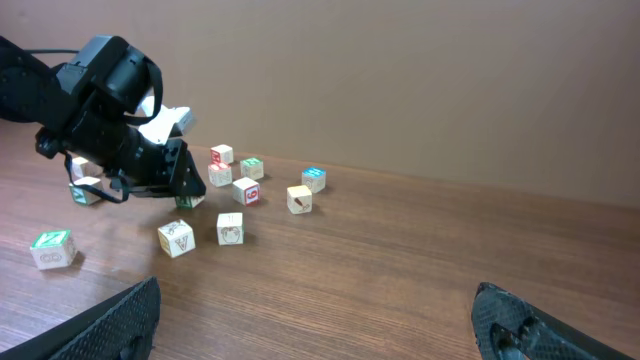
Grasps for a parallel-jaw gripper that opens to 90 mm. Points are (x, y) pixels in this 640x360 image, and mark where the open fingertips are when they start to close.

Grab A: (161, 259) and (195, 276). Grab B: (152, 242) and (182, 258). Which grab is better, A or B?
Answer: B

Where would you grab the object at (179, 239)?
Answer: [[151, 244], [204, 244]]

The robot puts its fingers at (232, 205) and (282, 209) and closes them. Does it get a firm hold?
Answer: No

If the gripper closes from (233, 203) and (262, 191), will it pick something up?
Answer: Yes

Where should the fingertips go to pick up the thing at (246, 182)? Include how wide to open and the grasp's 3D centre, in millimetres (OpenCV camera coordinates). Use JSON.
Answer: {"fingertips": [[221, 195], [269, 198]], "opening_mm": 76, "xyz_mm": [-112, 28, 506]}

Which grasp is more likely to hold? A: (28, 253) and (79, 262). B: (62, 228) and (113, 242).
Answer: A

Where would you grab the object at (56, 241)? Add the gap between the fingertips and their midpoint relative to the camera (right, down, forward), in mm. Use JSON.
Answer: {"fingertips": [[29, 258], [84, 251]], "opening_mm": 54, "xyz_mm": [-297, 87, 368]}

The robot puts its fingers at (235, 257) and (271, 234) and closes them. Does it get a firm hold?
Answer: No

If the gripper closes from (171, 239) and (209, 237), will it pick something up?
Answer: No

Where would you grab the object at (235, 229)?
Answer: [[210, 235], [251, 233]]

